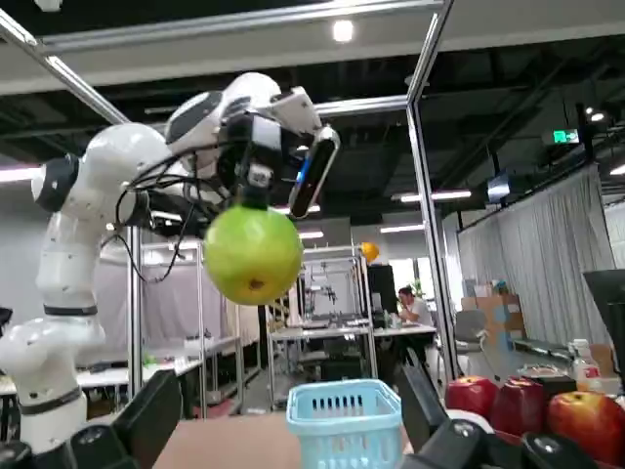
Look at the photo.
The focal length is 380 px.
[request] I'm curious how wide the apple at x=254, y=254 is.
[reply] about 9.0 centimetres
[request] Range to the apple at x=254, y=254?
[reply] about 32.7 centimetres
